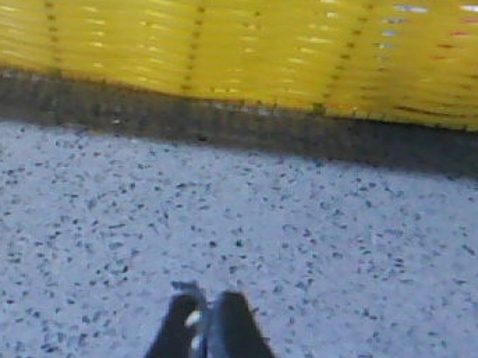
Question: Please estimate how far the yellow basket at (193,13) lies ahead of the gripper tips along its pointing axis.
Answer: 9.7 cm forward.

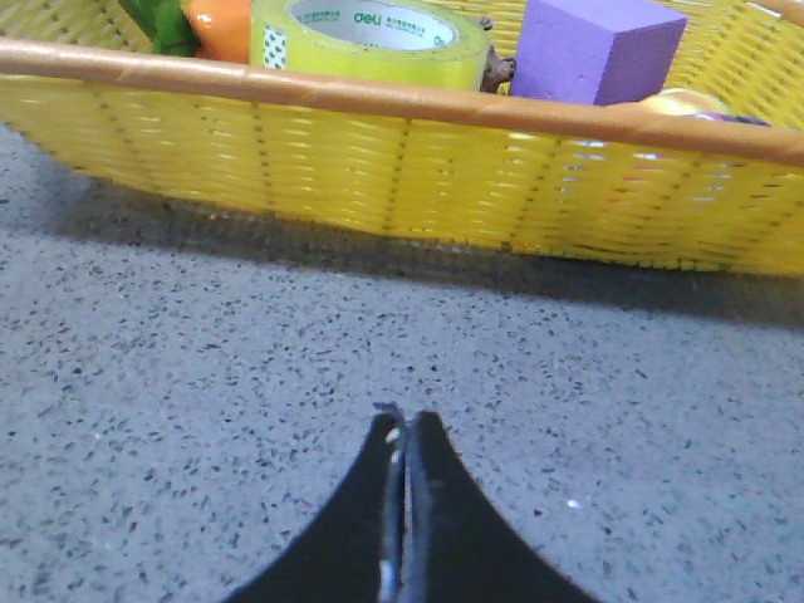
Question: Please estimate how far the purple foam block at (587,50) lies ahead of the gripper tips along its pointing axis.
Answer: 23.6 cm forward.

